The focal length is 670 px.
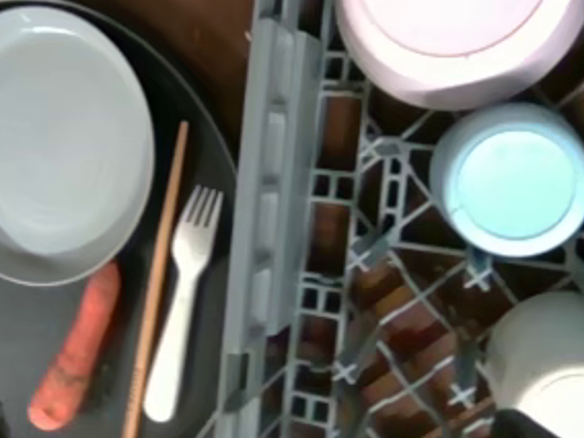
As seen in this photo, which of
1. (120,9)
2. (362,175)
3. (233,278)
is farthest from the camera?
(120,9)

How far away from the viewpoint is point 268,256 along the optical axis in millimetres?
345

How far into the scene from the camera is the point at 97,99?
1.429 feet

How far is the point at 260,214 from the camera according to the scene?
32.3cm

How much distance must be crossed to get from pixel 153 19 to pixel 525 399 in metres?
0.309

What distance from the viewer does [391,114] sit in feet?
1.258

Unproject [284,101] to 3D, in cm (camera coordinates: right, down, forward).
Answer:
(-0.4, -5.9, 33.7)

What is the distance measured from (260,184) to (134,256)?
163 mm

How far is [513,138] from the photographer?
270mm

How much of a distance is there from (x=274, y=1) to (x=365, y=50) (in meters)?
0.049

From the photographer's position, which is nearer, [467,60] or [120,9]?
[467,60]

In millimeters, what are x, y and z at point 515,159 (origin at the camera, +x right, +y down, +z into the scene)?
(88, -24, 271)

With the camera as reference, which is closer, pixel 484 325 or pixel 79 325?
pixel 484 325

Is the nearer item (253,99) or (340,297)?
(253,99)

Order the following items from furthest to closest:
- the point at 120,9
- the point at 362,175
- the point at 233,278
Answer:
the point at 120,9
the point at 362,175
the point at 233,278

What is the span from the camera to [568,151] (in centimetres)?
26.7

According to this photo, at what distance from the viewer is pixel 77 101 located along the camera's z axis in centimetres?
44.0

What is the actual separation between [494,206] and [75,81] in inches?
11.54

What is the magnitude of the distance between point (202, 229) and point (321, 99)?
0.360 ft

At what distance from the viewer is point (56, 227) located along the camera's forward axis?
45.6 cm

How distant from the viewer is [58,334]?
0.466 m

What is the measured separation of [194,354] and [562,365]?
236 mm

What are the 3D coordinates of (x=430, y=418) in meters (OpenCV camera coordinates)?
(0.080, 0.116, 0.400)
